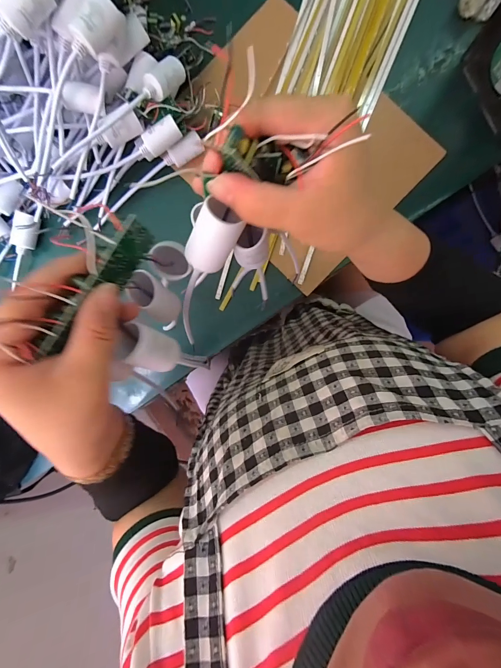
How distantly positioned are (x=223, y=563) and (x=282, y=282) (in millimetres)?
317

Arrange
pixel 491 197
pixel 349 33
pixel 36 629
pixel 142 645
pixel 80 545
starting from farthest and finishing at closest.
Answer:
1. pixel 491 197
2. pixel 80 545
3. pixel 36 629
4. pixel 349 33
5. pixel 142 645

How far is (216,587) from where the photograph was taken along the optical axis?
191mm

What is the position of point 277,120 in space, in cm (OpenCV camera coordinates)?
(1.4, -10.6, 15.5)

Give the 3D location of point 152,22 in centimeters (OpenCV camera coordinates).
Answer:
(-11.1, -35.2, 35.4)

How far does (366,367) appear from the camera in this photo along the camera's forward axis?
0.23 m

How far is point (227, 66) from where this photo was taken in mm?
413

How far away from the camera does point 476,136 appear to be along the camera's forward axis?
1.381 ft

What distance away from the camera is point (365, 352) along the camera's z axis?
242 mm

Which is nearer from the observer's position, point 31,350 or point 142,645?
point 31,350

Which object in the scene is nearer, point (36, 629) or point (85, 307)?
point (85, 307)

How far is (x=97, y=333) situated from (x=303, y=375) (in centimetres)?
15.3

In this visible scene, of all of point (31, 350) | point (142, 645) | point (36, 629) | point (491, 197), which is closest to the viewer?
point (31, 350)

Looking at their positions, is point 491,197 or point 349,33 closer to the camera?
point 349,33

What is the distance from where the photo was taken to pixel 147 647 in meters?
0.19

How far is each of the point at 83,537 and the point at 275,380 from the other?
1.867 feet

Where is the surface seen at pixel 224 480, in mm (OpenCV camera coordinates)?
(-18, 103, 220)

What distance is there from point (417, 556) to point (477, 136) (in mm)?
510

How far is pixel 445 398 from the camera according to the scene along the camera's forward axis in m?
0.20

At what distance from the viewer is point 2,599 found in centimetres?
46.4

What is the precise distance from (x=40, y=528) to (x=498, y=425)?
2.197 feet

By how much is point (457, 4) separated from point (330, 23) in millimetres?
172

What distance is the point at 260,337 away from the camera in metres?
0.50
